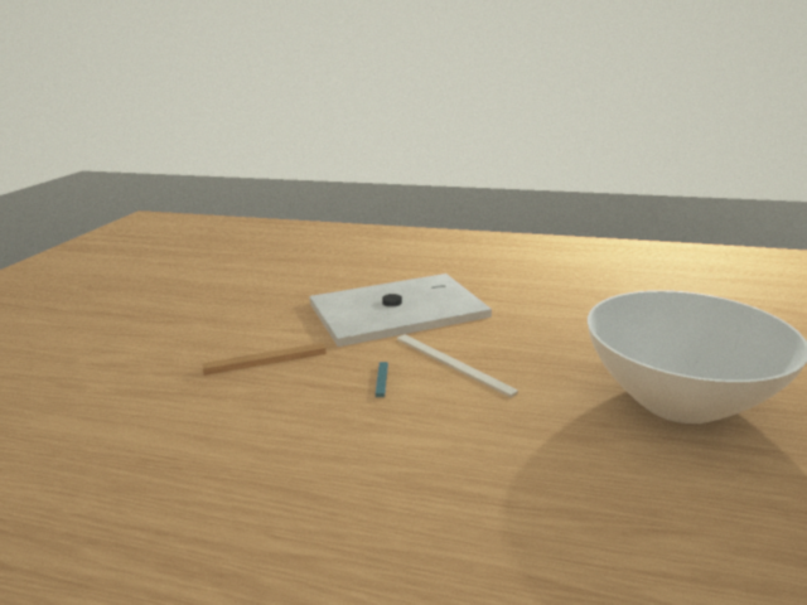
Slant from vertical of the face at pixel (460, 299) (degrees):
90
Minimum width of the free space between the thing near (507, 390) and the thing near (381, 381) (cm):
5
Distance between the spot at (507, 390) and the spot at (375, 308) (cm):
23
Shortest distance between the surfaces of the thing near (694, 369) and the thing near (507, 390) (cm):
8
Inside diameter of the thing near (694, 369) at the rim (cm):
18
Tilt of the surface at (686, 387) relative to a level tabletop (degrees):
71
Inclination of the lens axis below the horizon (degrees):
24
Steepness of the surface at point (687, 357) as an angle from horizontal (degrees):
46
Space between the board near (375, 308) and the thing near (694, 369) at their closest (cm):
17
